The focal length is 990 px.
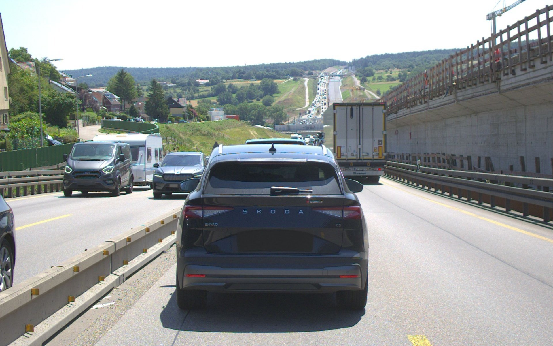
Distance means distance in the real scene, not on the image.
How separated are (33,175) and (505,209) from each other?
17893mm

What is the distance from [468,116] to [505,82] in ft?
49.1

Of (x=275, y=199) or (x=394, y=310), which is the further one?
(x=394, y=310)

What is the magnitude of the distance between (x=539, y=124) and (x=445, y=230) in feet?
65.7

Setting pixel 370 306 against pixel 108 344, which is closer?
pixel 108 344

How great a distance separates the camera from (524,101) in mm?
38773

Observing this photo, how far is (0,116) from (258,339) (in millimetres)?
74261

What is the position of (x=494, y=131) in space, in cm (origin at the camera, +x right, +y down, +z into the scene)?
(1039, -177, 4666)

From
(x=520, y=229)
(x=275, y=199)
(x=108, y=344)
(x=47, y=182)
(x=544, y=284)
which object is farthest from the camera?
(x=47, y=182)

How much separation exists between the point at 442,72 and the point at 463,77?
24.1 feet

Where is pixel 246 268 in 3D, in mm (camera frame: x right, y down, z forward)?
(-241, 837, 8374)

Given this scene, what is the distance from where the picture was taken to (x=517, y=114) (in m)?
41.6

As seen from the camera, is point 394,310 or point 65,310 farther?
point 394,310

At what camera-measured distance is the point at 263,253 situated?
845 centimetres

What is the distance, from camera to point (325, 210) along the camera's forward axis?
8429 millimetres

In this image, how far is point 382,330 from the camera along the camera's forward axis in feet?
28.2

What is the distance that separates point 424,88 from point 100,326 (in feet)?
183

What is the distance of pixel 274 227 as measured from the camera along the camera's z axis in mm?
8387

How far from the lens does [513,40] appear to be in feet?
120

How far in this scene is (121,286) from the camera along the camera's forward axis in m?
10.9

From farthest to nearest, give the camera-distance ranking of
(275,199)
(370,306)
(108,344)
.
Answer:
(370,306) > (275,199) > (108,344)

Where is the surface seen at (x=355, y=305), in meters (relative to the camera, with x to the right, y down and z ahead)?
(0.73, 1.22, 8.94)

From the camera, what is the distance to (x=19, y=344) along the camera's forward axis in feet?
23.5
